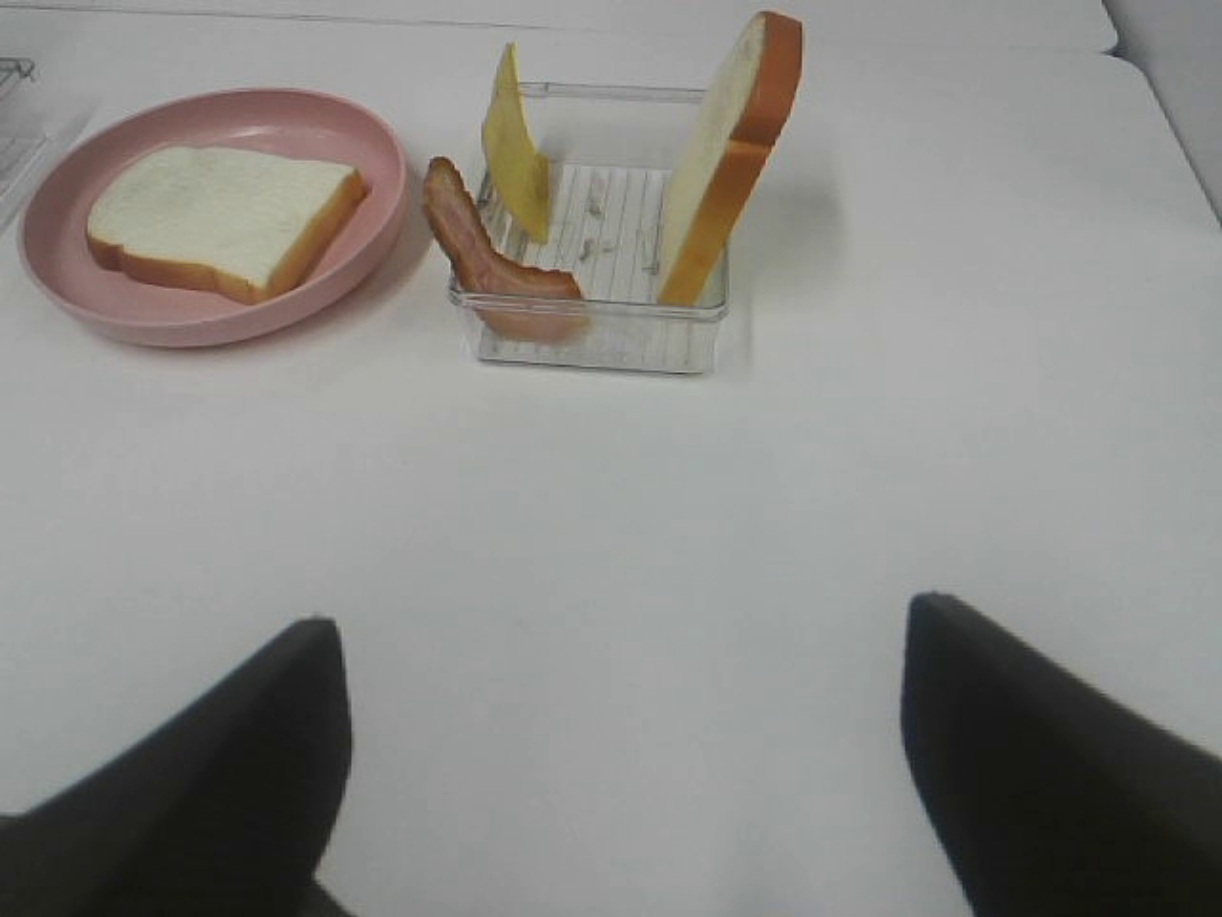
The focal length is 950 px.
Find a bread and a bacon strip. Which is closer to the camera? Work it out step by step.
Bread: pixel (231, 220), depth ≈ 51.6 cm
Bacon strip: pixel (485, 272), depth ≈ 45.7 cm
Depths: 45.7 < 51.6
Closer to the camera: bacon strip
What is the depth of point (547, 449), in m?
0.45
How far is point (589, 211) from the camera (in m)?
0.56
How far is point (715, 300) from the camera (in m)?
0.46
